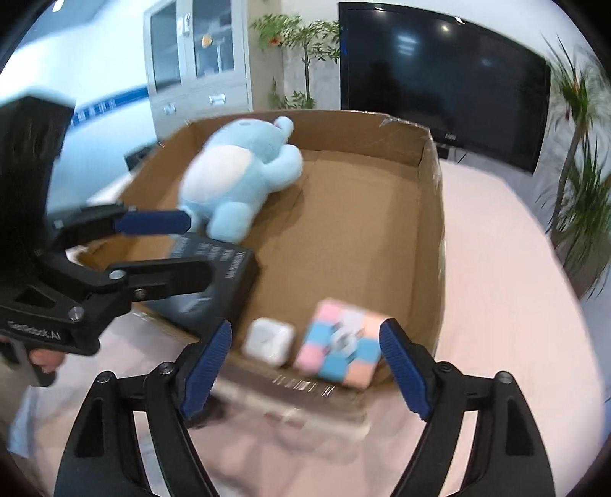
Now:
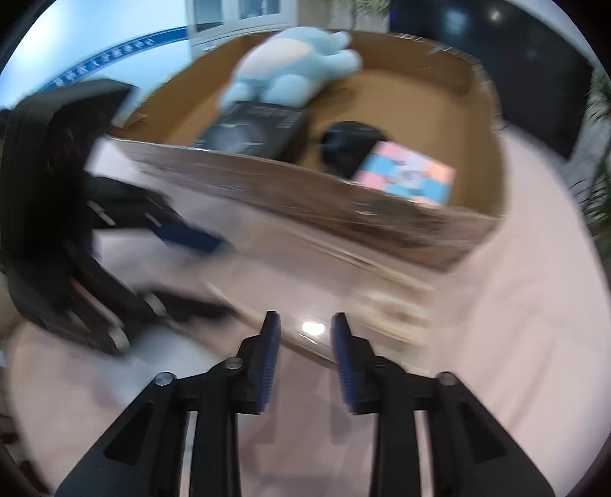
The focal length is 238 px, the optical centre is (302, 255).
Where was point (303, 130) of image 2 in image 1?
[250, 267]
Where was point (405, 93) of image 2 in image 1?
[353, 182]
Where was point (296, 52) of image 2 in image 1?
[235, 169]
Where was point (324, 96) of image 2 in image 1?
[271, 202]
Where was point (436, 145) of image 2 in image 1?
[384, 250]
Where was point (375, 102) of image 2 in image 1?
[322, 203]
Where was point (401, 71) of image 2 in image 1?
[349, 150]
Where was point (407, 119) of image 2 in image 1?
[354, 222]
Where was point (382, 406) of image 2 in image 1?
on the gripper
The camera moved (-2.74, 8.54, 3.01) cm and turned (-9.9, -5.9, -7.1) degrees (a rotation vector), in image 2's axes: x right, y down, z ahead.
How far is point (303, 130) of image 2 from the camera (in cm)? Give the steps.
Same point in image 1: (250, 267)
Lens distortion: too large to triangulate
Depth by eye ≈ 20.5 cm
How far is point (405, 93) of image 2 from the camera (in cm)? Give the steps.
Same point in image 1: (353, 182)
Lens distortion: too large to triangulate
Depth by eye ≈ 25.4 cm
